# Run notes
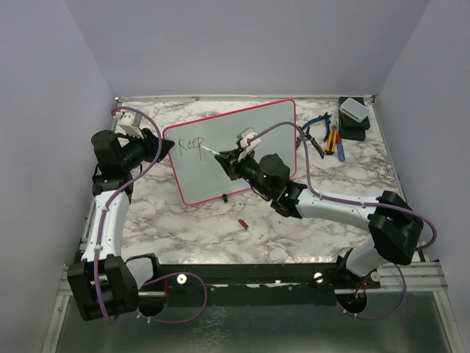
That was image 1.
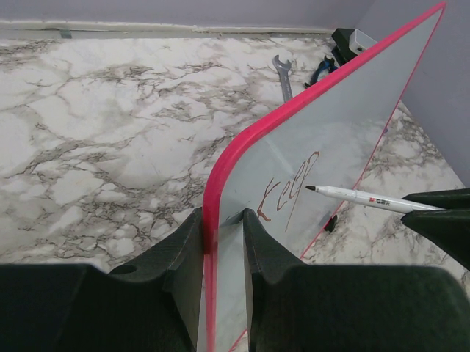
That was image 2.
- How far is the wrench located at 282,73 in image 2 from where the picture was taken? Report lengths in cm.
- Around 63.2 cm.
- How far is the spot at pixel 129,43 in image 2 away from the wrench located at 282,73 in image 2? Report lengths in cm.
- Around 31.9 cm.
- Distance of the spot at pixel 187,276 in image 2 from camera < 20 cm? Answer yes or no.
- Yes.
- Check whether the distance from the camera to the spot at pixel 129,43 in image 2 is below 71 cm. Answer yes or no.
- Yes.
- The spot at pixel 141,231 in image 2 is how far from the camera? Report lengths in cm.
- Around 36.1 cm.
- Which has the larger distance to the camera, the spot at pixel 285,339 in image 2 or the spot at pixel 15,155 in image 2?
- The spot at pixel 15,155 in image 2.
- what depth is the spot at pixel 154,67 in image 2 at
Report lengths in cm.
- Around 49.1 cm.
